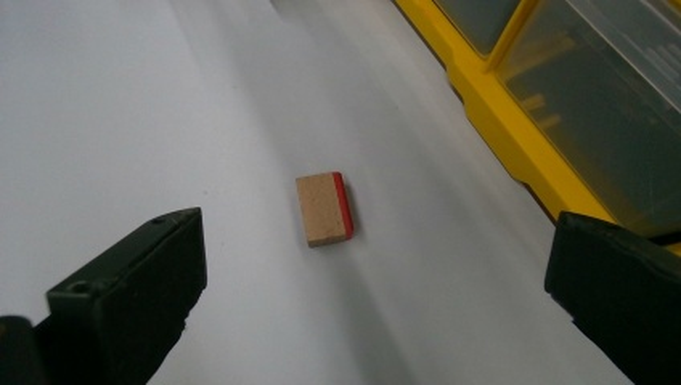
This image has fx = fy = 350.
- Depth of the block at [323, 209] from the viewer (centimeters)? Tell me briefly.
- Maybe 17.9 cm.
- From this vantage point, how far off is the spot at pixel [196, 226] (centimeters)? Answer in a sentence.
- Its depth is about 8.3 cm.
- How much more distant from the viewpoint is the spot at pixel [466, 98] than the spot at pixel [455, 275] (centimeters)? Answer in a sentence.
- The spot at pixel [466, 98] sits 3.0 cm further back.
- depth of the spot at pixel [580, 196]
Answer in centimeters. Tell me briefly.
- 17.3 cm, roughly.
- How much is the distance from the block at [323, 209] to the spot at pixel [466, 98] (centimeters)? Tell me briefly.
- Just about 11.2 cm.
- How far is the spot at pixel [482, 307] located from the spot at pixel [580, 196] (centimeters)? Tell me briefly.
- Best guess: 7.4 cm.
